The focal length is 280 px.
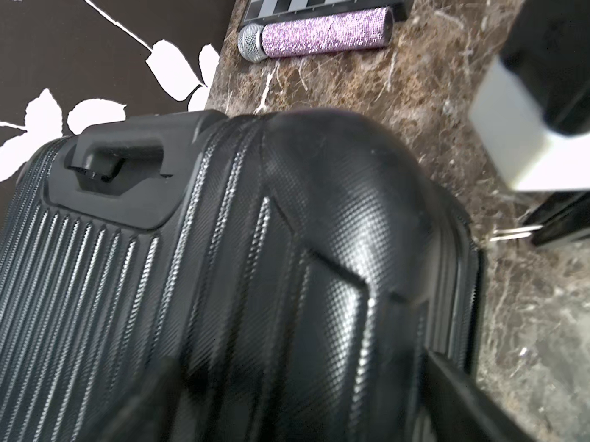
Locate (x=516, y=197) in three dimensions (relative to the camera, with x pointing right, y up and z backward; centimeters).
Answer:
(18.7, 1.9, -23.8)

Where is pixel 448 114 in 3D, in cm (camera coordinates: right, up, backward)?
(15.5, 10.1, -28.2)

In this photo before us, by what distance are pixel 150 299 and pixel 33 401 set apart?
0.107 meters

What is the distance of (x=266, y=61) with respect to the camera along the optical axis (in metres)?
0.450

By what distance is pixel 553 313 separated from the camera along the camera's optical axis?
21.4 centimetres

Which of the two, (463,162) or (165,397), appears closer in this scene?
(165,397)

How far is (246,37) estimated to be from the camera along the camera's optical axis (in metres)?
0.419

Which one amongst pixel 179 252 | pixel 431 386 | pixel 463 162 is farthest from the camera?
pixel 463 162

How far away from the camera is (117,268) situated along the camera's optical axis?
0.152 m

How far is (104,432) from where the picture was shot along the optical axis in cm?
6.7

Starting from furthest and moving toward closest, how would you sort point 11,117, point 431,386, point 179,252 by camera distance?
point 11,117
point 179,252
point 431,386

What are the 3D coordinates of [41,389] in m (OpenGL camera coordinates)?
(-0.140, -0.087, -0.163)

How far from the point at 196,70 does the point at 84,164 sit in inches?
14.30

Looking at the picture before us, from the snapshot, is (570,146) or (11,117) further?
(11,117)

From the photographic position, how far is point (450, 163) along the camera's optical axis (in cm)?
27.2

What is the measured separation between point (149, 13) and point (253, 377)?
0.534 m

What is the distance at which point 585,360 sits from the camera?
7.88 inches

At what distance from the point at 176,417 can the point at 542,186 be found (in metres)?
0.124

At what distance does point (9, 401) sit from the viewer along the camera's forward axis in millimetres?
177

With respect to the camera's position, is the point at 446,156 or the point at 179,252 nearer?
the point at 179,252

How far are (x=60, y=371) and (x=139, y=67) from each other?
1.379 feet

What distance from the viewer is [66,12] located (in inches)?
13.91

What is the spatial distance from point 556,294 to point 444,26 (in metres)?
0.268
